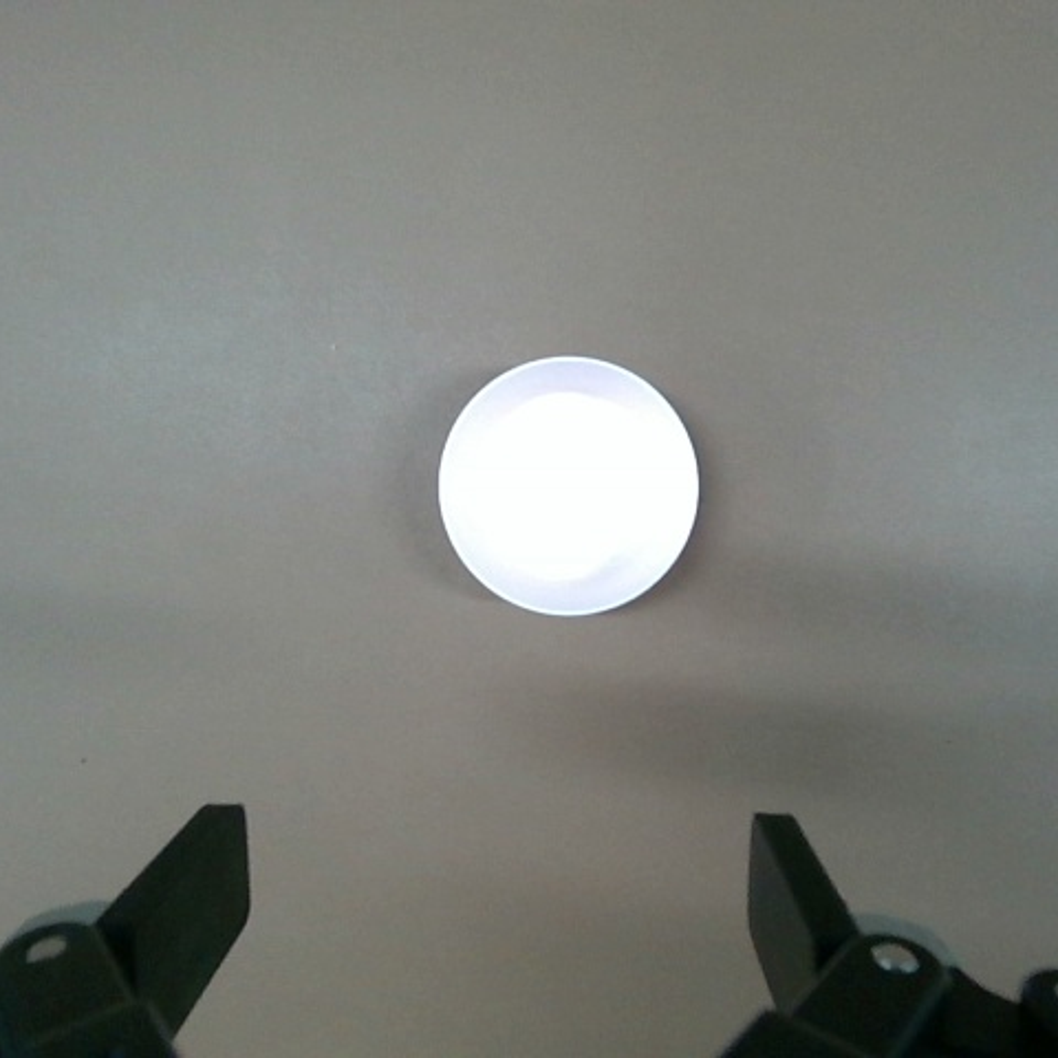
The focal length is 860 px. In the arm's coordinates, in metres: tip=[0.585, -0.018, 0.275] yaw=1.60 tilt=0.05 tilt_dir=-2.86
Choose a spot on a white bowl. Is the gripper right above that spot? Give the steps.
White bowl: pixel (569, 472)
Spot straight below the gripper: (542, 640)
Error right in the image ≈ 0.016 m
Error up in the image ≈ 0.086 m
Image right, in the arm's axes = (cos(yaw), sin(yaw)) = (cos(1.60), sin(1.60)) = (-0.029, 1.000)
Image up, in the arm's axes = (-sin(yaw), cos(yaw)) = (-1.000, -0.029)
Move = error right × image right + error up × image up = 0.016 × (-0.029, 1.000) + 0.086 × (-1.000, -0.029) = (-0.086, 0.014) m
Target = tip + move = (0.585, -0.018) + (-0.086, 0.014) = (0.499, -0.004) m
Distance to move = √((-0.086)² + 0.014²) = 0.087 m
Lined up (within 0.02 m)? 0.087 ≥ 0.02, so no
